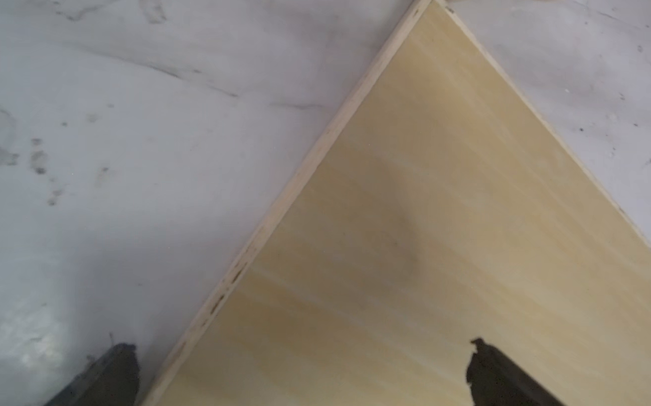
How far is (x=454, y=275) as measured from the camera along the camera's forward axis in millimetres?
135

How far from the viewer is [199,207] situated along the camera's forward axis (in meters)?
0.102

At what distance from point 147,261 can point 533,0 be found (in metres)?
0.175

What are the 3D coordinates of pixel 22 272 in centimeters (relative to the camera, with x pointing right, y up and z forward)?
(-8.1, -1.7, 8.8)

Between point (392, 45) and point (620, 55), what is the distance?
0.125m

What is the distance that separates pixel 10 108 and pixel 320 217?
0.091m

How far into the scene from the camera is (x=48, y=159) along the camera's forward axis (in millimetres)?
87

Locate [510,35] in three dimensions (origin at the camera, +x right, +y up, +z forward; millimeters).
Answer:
(76, 65, 137)

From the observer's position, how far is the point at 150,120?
9.5 cm

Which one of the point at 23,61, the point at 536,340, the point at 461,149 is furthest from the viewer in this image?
the point at 536,340

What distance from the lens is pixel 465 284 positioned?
137 millimetres

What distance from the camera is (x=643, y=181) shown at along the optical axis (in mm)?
172

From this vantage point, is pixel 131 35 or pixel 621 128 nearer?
pixel 131 35

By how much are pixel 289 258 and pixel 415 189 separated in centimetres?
5.2

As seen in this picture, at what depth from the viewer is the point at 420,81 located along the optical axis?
0.400 ft

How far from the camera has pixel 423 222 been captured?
5.01 inches

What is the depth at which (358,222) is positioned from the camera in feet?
0.388

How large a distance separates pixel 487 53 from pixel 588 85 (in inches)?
2.39

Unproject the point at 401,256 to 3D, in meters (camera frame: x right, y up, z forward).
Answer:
(0.027, -0.018, 0.126)

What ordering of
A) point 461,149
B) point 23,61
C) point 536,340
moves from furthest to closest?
1. point 536,340
2. point 461,149
3. point 23,61

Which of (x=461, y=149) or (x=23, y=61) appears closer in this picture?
(x=23, y=61)

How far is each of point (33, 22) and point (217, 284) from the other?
0.085m
